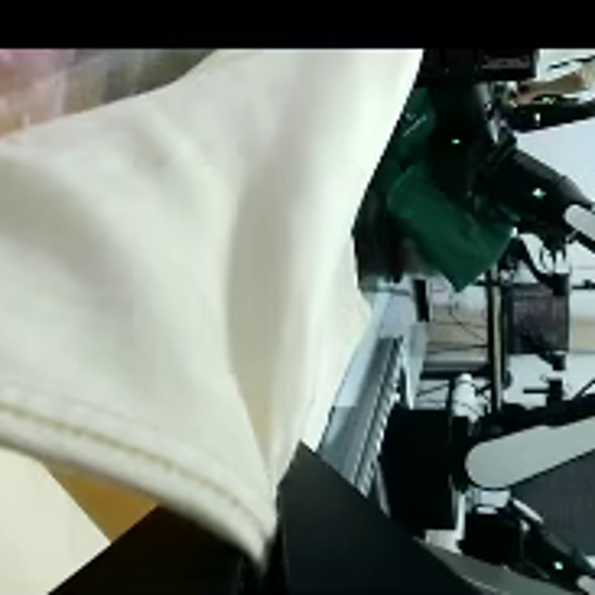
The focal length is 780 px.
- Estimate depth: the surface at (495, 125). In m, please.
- 0.938 meters, roughly.
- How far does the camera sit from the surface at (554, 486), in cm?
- About 182.0 centimeters from the camera.
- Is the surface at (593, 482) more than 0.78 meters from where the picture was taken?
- yep
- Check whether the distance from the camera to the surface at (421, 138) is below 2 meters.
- yep
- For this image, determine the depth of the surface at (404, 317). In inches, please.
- Around 44.6 inches.
